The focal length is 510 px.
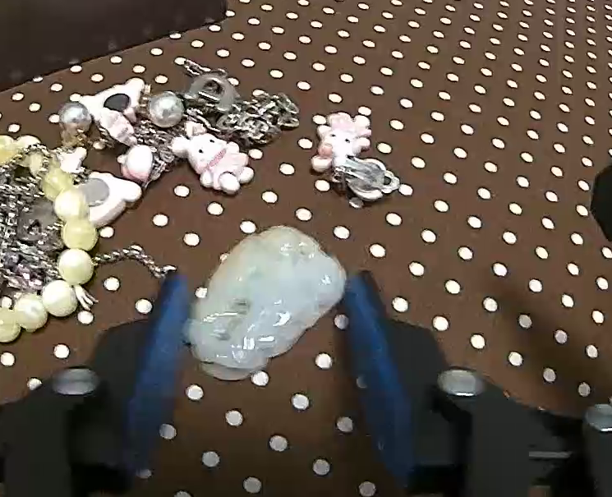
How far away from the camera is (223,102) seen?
16.0cm

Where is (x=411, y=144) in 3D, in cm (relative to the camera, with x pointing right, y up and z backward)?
(3.5, 3.3, -16.2)

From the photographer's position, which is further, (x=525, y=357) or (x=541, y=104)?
(x=541, y=104)

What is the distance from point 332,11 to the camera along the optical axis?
0.648 ft

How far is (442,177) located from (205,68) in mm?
93

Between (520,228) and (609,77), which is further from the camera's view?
(609,77)

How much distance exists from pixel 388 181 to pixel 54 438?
0.376 feet

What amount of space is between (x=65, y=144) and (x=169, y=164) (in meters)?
0.037

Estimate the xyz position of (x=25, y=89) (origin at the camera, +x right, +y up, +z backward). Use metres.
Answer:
(-0.108, 0.058, -0.166)

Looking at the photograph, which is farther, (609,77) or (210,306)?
(609,77)

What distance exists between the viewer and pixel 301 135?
0.161 m

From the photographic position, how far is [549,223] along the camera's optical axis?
15.0 centimetres

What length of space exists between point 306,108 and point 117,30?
0.080 metres

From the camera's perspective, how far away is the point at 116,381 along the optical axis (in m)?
0.082

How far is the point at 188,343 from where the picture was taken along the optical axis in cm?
12.4

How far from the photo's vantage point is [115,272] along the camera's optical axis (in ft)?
0.437

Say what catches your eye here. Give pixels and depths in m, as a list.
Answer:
- dotted brown tablecloth (431, 29): 0.195 m
- jade pendant (267, 301): 0.124 m

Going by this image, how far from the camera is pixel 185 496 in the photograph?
10.6 centimetres
